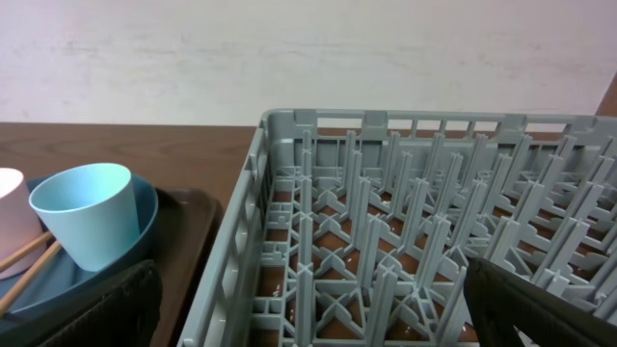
In the camera view, which side of the light blue cup, right or left, faces away from the gripper? Answer: Left.
Where would you grab the brown tray seen at (x=189, y=217), its right or left side, to pull it in toward the middle of the image? Answer: Right.
If this picture were projected onto a screen, which side would the light blue cup be on for the audience in front: left or right? Answer: Left.
